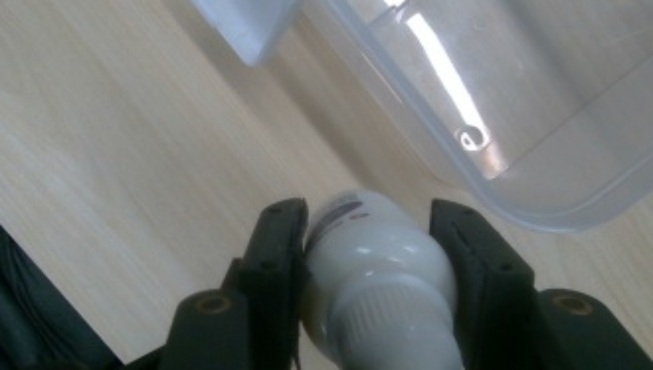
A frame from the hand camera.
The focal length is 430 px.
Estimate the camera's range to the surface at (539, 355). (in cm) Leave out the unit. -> 6.6
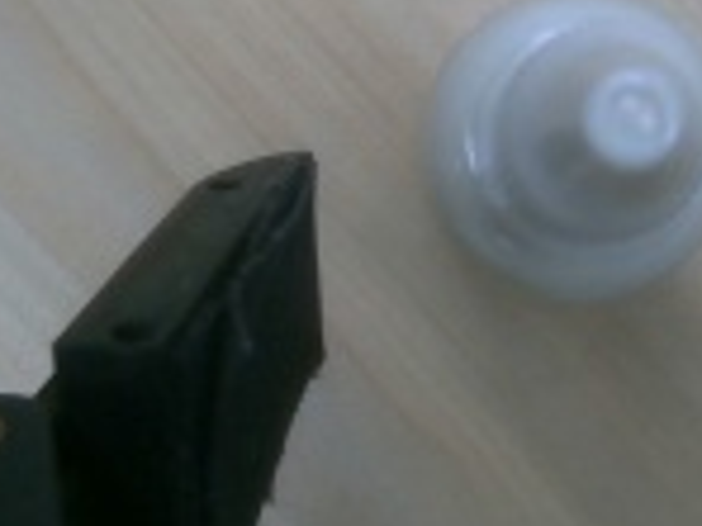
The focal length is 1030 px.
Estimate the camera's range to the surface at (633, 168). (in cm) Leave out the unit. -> 14.4
